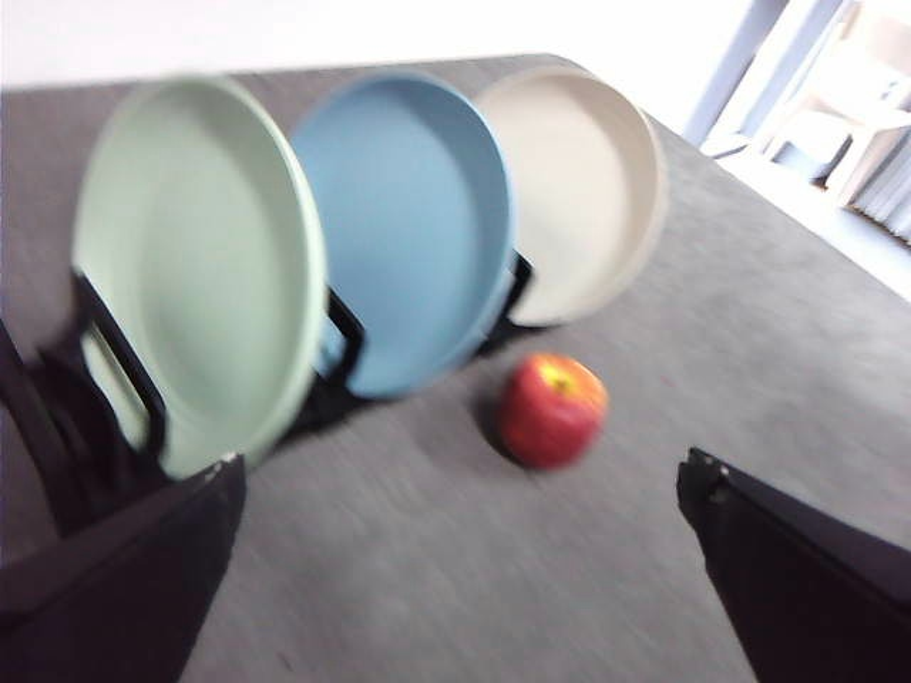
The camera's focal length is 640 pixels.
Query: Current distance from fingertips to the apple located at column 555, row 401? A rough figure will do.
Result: The straight-line distance between the gripper tips and the apple located at column 555, row 401 is 293 mm.
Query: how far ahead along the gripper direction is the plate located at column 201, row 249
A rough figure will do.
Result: Looking down the gripper's axis, the fingertips are behind the plate located at column 201, row 249 by 250 mm.
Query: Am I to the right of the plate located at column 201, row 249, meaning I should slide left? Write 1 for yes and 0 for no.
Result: 1
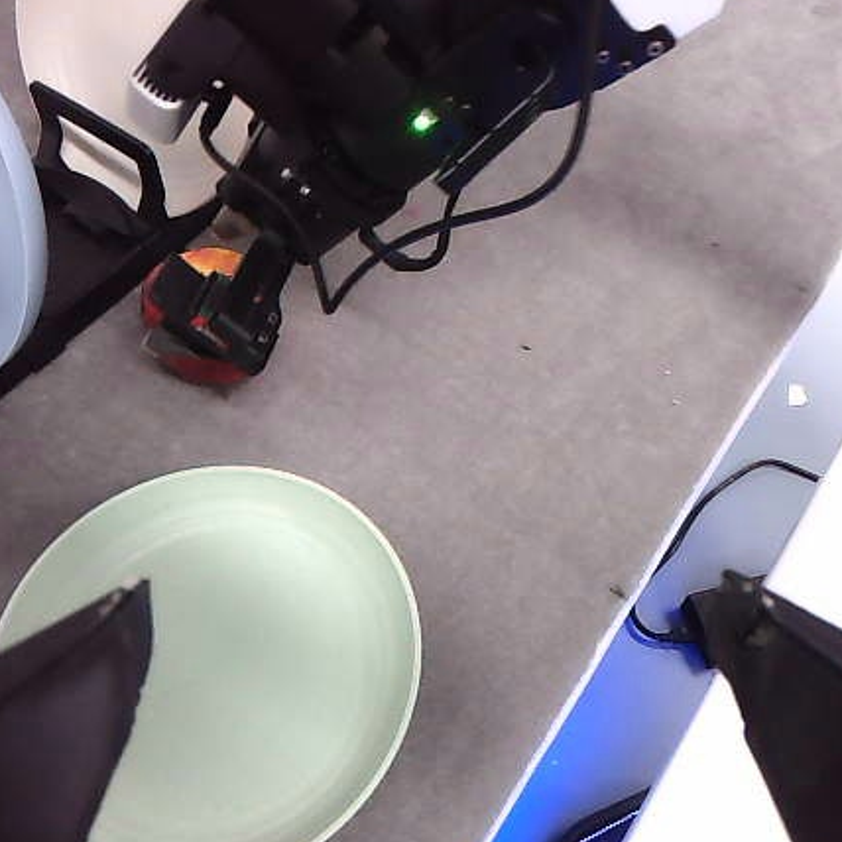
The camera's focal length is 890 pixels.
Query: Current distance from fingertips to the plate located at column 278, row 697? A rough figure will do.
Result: The straight-line distance between the gripper tips and the plate located at column 278, row 697 is 327 mm.
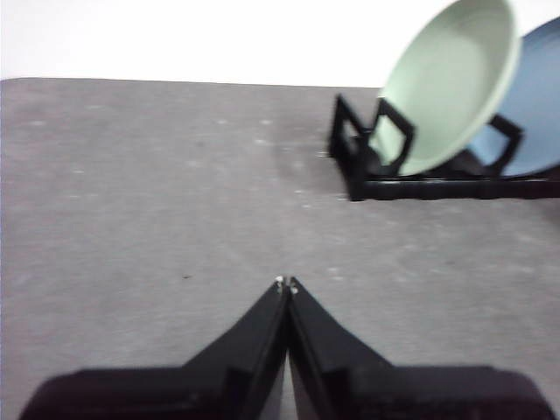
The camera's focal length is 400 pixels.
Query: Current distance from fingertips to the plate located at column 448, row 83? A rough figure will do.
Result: The straight-line distance between the gripper tips and the plate located at column 448, row 83 is 394 mm.
